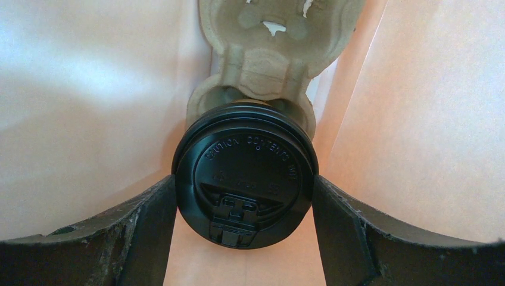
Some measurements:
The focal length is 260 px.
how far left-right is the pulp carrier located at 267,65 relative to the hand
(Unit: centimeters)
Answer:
right: 1.4 centimeters
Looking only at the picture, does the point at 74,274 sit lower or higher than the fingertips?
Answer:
lower
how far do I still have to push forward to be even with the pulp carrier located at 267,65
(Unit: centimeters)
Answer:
approx. 7.0 centimeters
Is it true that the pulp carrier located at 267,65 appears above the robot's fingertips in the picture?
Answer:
yes
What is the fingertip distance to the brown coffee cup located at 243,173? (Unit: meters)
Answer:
approx. 0.013 meters
